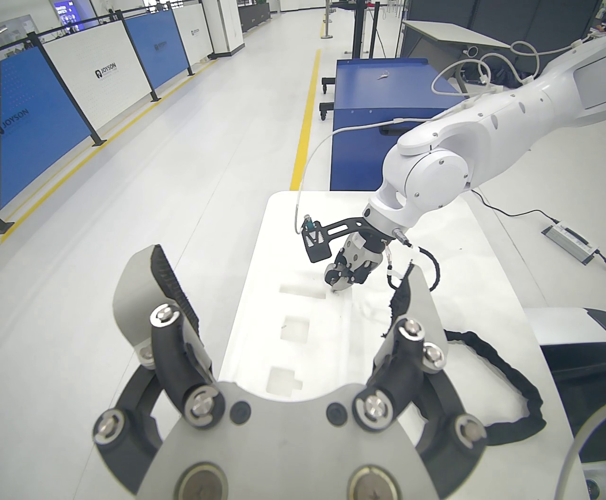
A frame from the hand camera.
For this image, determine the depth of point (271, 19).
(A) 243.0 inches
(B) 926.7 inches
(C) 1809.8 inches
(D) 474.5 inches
A
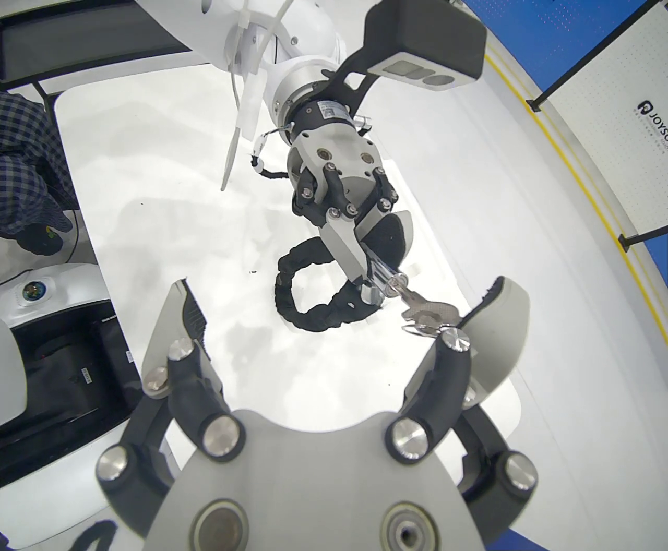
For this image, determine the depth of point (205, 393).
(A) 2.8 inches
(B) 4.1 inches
A
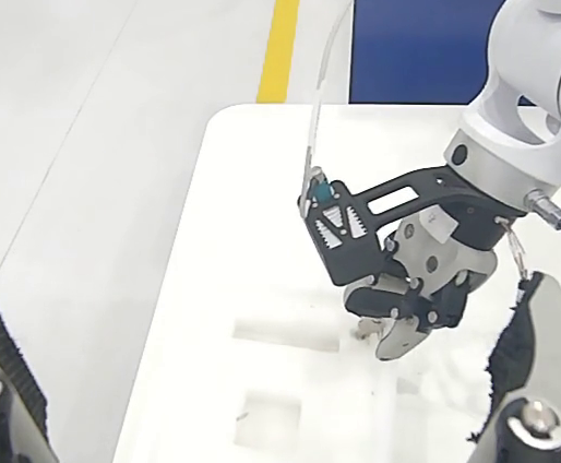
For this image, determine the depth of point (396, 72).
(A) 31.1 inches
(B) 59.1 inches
A
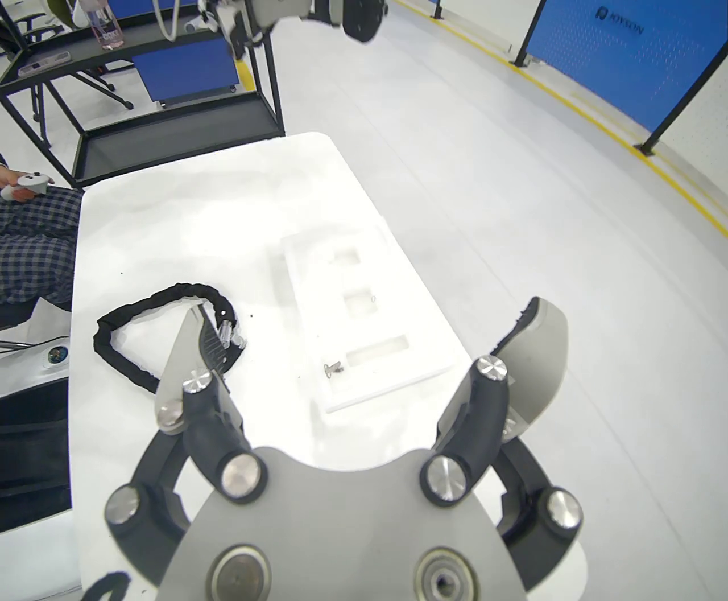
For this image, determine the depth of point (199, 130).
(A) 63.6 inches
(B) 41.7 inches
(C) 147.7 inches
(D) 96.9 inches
B
